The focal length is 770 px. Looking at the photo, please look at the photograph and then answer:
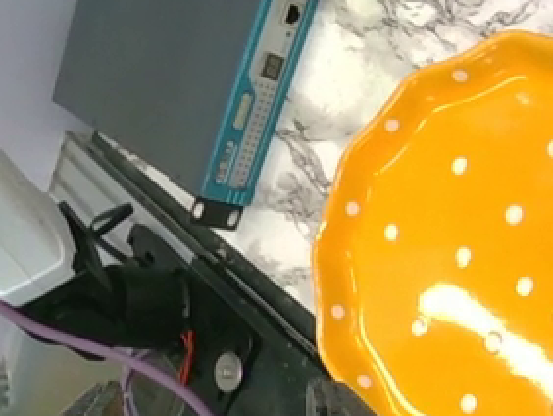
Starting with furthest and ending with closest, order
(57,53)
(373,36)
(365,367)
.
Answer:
(57,53) → (373,36) → (365,367)

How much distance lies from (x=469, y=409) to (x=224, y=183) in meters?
0.26

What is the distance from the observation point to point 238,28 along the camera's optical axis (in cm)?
53.0

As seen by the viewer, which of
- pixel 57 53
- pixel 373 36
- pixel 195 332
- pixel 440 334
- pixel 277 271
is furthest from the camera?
pixel 57 53

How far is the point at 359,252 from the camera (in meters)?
0.40

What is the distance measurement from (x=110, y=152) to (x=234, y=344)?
28.2cm

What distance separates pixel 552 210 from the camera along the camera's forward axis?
1.067ft

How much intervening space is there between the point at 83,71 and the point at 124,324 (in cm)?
26.8

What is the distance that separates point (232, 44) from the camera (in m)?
0.53

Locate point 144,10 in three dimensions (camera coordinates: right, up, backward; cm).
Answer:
(-10.6, 15.6, -63.2)

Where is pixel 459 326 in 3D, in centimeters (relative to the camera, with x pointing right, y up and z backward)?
(8.3, -5.4, -34.8)

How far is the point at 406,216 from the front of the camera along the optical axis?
380 mm

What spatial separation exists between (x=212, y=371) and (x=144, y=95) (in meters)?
0.22

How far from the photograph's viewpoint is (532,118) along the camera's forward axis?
0.34m

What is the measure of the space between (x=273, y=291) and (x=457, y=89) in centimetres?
21.7

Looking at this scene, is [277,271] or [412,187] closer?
[412,187]

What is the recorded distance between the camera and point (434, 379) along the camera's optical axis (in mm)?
353

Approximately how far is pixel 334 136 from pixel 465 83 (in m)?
0.15

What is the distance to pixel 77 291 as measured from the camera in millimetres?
503

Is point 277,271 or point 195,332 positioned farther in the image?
point 195,332

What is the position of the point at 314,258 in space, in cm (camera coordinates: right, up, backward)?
(2.0, -2.6, -40.0)

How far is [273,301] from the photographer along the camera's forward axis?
528 mm

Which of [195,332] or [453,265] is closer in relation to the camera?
[453,265]
